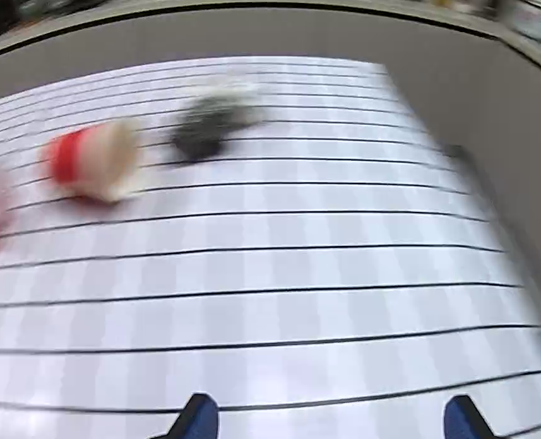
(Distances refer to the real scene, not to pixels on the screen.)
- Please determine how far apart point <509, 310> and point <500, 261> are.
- 5.1 cm
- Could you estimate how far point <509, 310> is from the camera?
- 23.2 cm
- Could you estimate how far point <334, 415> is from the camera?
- 18.0 cm
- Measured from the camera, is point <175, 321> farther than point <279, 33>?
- no
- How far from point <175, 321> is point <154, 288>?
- 3.1 cm
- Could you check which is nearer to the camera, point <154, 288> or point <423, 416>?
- point <423, 416>
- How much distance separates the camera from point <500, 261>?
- 26.9 cm
